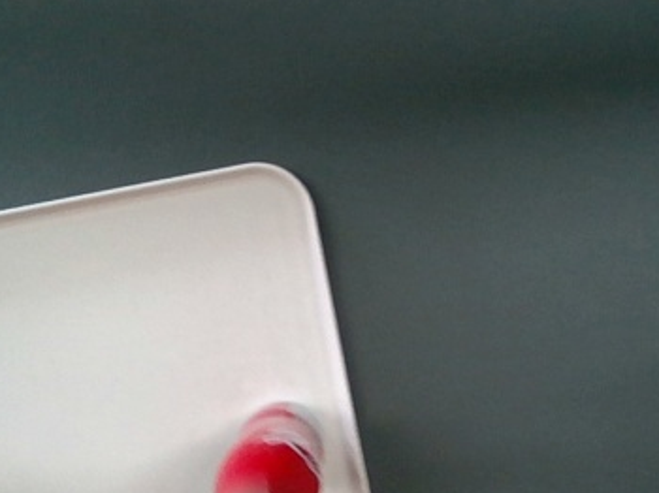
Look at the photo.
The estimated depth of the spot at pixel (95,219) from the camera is 45 centimeters.
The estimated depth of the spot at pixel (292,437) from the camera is 39 centimeters.
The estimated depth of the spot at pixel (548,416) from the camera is 45 centimeters.
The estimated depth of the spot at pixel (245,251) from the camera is 45 centimeters.
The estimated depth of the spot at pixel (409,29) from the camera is 47 centimeters.
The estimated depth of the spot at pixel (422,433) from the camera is 45 centimeters.
